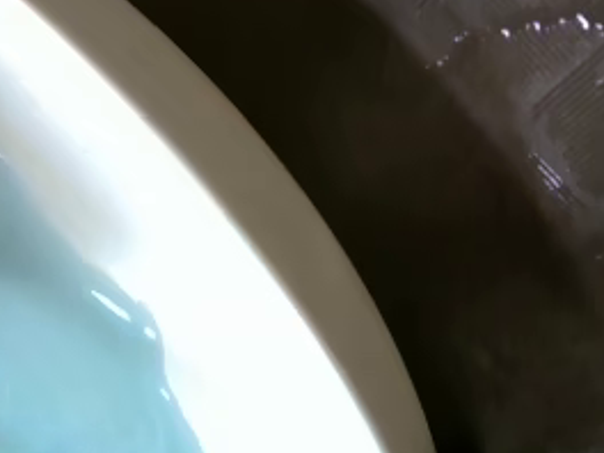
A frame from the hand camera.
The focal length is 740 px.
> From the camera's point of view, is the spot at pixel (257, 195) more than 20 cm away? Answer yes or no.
no
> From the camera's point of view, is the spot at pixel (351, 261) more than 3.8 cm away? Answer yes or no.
yes
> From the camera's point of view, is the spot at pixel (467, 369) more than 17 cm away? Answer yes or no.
no
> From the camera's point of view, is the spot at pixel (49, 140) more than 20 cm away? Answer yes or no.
no
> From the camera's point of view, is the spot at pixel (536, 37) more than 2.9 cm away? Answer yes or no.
yes
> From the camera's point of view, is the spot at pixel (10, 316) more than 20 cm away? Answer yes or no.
no
